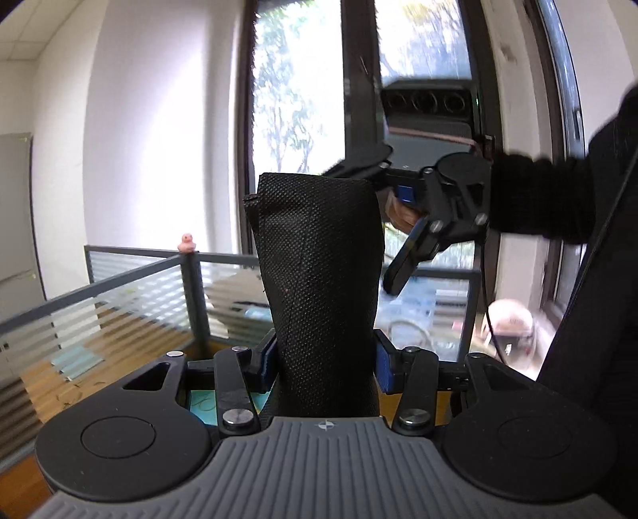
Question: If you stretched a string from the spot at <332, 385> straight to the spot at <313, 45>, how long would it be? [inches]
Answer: ~77.7 inches

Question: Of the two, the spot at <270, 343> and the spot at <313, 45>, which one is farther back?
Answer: the spot at <313, 45>

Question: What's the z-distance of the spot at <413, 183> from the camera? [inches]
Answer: ~9.0 inches

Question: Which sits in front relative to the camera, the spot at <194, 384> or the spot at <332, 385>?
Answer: the spot at <194, 384>

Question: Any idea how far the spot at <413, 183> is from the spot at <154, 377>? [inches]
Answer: ~8.6 inches

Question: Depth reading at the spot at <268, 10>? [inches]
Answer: ~58.8 inches

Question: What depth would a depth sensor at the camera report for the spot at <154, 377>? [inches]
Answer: ~3.1 inches

